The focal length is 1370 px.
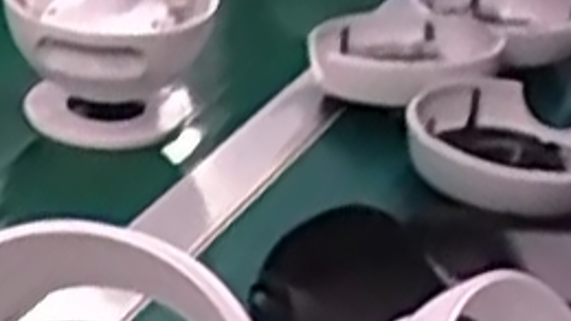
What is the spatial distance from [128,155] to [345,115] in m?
0.144

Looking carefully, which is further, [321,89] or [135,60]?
[321,89]

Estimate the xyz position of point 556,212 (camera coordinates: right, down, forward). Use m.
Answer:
(0.141, 0.027, 0.714)

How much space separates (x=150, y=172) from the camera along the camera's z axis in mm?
842

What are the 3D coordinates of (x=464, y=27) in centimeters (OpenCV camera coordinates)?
(11.4, -8.4, 87.9)

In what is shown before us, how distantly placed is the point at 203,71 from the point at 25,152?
1.111m

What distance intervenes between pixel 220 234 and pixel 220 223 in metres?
0.024

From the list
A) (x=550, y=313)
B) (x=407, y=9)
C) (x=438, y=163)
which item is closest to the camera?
(x=550, y=313)

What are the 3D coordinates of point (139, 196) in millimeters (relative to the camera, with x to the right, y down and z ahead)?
(-90, 22, 840)

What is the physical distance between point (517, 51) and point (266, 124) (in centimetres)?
18.6

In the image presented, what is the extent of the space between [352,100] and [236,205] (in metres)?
0.097

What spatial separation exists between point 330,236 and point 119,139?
8.13 inches

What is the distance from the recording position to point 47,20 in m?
0.740

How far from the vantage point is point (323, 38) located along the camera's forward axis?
0.870m

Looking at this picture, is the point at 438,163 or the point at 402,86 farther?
the point at 402,86

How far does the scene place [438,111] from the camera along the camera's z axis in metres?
0.832

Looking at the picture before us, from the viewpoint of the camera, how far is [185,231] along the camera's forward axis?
83.8 cm

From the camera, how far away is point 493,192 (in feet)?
2.342

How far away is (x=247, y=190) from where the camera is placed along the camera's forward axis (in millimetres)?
831

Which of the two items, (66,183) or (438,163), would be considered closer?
(438,163)

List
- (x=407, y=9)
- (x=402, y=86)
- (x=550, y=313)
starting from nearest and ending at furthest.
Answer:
1. (x=550, y=313)
2. (x=402, y=86)
3. (x=407, y=9)

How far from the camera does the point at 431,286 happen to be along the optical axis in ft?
2.081

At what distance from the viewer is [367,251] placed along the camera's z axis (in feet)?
2.064
